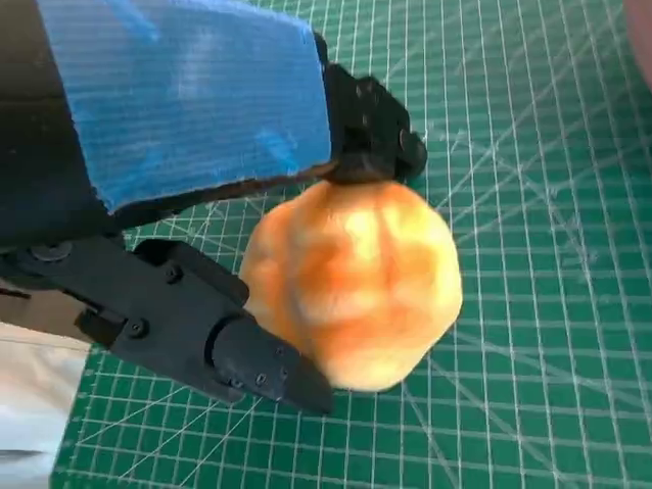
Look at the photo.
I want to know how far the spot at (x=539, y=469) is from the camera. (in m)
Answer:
Approx. 0.13m.
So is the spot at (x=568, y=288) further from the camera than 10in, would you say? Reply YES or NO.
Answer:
NO.
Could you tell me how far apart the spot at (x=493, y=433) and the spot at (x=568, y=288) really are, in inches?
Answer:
Approx. 2in.
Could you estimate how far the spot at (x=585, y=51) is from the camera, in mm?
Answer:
Approx. 185mm.
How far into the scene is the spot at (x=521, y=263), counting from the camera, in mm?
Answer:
Approx. 153mm.
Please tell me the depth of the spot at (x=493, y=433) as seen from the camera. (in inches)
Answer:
Approx. 5in.
